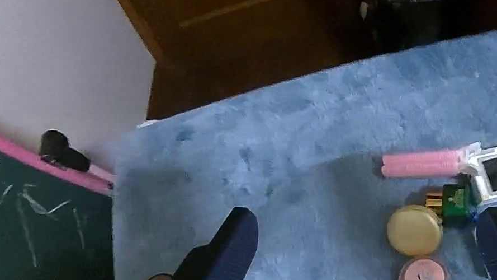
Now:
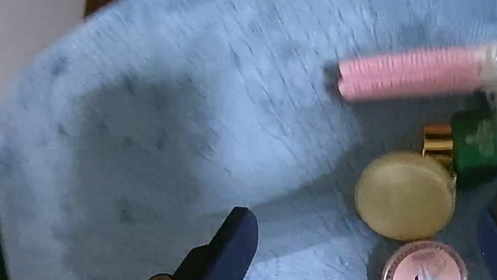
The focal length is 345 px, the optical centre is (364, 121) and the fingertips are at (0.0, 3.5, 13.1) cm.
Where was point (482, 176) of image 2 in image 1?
[459, 222]
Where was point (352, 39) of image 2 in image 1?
[390, 142]
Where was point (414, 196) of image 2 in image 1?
[420, 230]
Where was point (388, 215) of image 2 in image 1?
[404, 241]
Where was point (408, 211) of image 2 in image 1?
[416, 239]
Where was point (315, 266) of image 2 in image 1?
[360, 269]
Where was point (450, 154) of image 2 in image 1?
[440, 208]
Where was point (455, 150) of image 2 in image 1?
[443, 206]
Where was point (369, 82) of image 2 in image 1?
[398, 167]
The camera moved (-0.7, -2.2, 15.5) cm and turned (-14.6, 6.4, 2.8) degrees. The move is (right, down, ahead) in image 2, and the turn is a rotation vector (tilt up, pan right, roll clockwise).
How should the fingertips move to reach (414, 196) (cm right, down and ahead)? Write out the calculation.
In image 1: (420, 230)
Lens distortion: small
Without the rotation = (420, 230) rotated by (14.6, -6.4, -2.8) degrees = (382, 136)
Disparity in y = 136 − 196 = -60 px
Pixels from centre = 136 − 121 = 15 px
Depth = (focal length × move down − pixels from centre × move ahead) / disparity = (345 × (-2.2) − 15 × 15.5) / (-60) = (-759 − 232.5) / (-60) = -991.5 / (-60) = 16.5 cm
Right of the camera ≈ 2.5 cm
Down from the camera ≈ 3.7 cm
From the fingertips = (right, down, depth) − fingertips = (2.5, 3.7, 16.5) − (0.0, 3.5, 13.1) = (2.5, 0.2, 3.4) cm
Would closing now pinch that exact spot? no
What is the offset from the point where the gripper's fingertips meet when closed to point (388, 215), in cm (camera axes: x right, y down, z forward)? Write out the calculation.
In image 1: (404, 241)
Lens distortion: small
Without the rotation = (404, 241) rotated by (14.6, -6.4, -2.8) degrees = (367, 147)
Disparity in y = 147 − 215 = -68 px
Pixels from centre = 147 − 121 = 26 px
Depth = (focal length × move down − pixels from centre × move ahead) / disparity = (345 × (-2.2) − 26 × 15.5) / (-68) = (-759 − 403) / (-68) = -1162 / (-68) = 17.1 cm
Right of the camera ≈ 1.3 cm
Down from the camera ≈ 4.8 cm
From the fingertips = (right, down, depth) − fingertips = (1.3, 4.8, 17.1) − (0.0, 3.5, 13.1) = (1.3, 1.3, 4.0) cm
Would closing now pinch that exact spot? no
